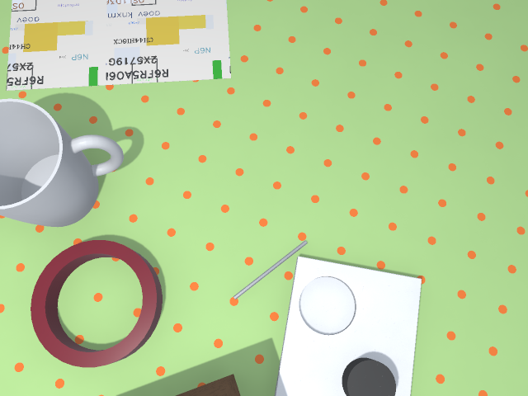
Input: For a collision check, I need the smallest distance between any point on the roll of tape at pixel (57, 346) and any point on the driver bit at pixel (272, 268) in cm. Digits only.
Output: 6
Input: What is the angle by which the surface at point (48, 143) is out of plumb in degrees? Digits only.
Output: 6
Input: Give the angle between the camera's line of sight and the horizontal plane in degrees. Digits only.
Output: 76
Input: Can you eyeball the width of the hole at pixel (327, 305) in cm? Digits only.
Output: 5
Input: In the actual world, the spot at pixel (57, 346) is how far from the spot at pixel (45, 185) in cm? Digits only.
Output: 13
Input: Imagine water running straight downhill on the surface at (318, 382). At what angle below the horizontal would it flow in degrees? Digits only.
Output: 0
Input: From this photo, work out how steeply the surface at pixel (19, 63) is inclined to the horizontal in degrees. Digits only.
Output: 0
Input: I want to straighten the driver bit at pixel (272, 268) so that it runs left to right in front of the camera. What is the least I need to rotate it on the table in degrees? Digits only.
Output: 38
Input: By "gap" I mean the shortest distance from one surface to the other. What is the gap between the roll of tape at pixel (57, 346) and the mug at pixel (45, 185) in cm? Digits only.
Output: 2
